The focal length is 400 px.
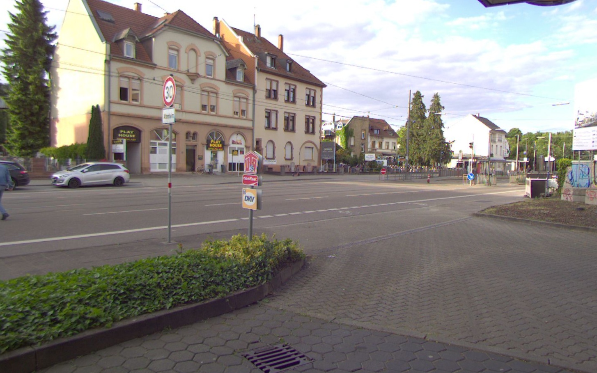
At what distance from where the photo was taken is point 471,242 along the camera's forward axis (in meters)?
8.67

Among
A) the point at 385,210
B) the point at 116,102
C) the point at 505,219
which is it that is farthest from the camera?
the point at 116,102

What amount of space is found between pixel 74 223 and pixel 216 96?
3185cm

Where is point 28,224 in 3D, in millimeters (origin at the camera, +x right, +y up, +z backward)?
(-6723, -909, -10177)

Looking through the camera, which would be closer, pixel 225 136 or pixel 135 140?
pixel 135 140

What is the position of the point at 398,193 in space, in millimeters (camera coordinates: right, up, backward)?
(5528, -368, -22282)

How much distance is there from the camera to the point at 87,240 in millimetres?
8711

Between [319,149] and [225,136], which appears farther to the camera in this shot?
[319,149]

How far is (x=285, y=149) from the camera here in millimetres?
49232

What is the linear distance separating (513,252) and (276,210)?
27.0ft

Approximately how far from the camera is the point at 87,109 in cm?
3416

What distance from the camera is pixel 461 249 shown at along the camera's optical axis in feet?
26.4

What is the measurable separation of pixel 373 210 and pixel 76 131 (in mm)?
31252

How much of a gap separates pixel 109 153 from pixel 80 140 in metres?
3.42

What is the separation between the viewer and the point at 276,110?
156 ft

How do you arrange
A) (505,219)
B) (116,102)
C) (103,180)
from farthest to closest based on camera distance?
1. (116,102)
2. (103,180)
3. (505,219)

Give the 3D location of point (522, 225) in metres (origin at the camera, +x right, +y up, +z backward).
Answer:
(6.02, -1.01, -10.79)

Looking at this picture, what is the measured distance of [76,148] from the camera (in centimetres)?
3243

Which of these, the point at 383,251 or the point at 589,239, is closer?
the point at 383,251

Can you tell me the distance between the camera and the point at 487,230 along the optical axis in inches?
399

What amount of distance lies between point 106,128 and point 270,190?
18257mm

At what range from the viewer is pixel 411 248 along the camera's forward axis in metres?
8.13

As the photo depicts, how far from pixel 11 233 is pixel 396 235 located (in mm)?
8708
